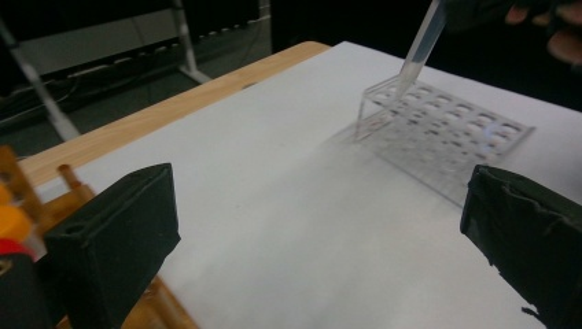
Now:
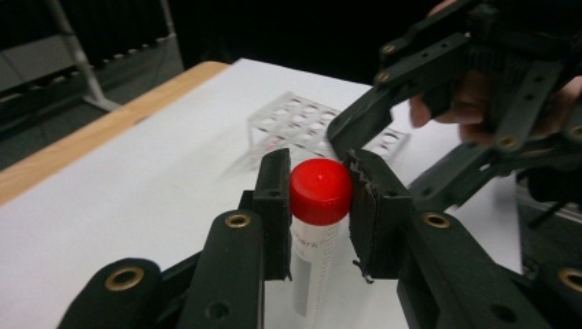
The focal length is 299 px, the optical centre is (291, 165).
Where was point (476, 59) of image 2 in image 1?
out of view
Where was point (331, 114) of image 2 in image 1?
[446, 99]
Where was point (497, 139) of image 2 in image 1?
moved
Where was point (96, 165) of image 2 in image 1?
[214, 116]
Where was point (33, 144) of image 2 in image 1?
[135, 102]
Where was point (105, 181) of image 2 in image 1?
[221, 131]
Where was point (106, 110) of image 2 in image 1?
[196, 80]
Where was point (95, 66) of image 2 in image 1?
[192, 40]
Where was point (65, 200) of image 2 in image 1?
[189, 141]
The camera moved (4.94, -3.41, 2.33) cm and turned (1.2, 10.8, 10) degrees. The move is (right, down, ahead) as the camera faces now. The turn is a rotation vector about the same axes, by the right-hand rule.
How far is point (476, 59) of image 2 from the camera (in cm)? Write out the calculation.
Same point in image 1: out of view, so can't triangulate
Depth by eye ≈ 15.5 cm
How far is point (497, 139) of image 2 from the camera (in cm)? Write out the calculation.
Same point in image 1: it moved, so can't triangulate
Depth by eye ≈ 11.9 cm
